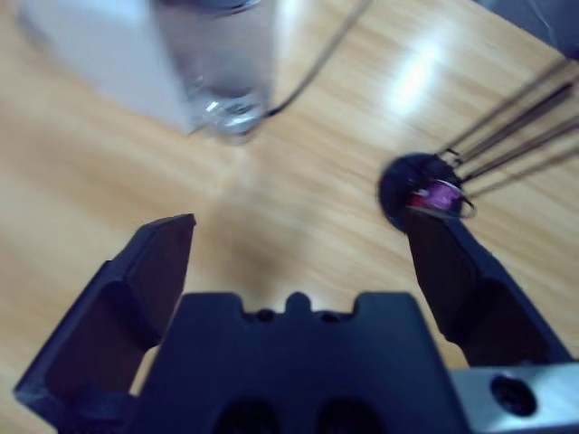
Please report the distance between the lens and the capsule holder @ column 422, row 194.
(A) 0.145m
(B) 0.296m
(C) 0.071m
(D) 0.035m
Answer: B
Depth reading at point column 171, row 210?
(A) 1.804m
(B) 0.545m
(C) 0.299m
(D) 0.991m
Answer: C
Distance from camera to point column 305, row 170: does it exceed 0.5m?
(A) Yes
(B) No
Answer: B
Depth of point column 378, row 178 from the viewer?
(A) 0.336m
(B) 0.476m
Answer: A
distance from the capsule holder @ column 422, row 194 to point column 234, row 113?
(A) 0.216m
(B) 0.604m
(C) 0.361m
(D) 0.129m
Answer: A
